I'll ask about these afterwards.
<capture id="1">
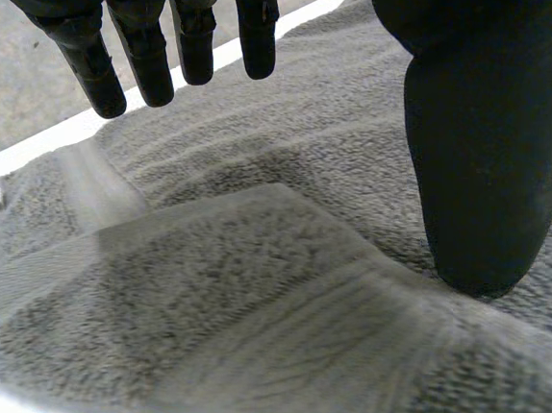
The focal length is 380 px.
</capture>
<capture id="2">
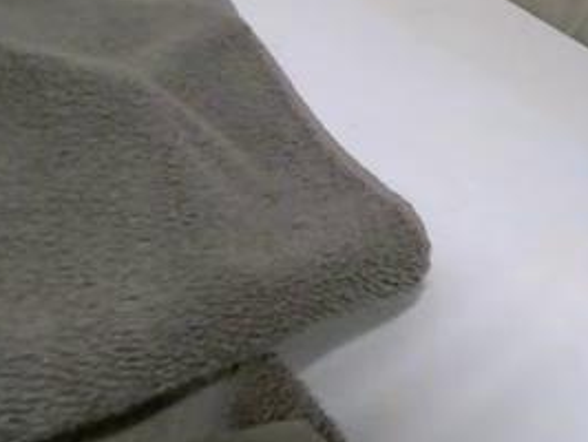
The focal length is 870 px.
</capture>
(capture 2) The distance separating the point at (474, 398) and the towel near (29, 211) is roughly 18.1 cm.
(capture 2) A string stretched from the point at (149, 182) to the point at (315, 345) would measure 9.6 cm.
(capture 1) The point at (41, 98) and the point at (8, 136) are 7.1 cm apart.
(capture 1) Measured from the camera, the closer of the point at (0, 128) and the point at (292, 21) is the point at (0, 128).
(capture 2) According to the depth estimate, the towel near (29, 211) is 32.9 cm from the camera.
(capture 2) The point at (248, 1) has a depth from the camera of 56.7 cm.
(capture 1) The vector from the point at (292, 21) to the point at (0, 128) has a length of 45.2 cm.
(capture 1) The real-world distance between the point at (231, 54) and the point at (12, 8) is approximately 28.1 cm.
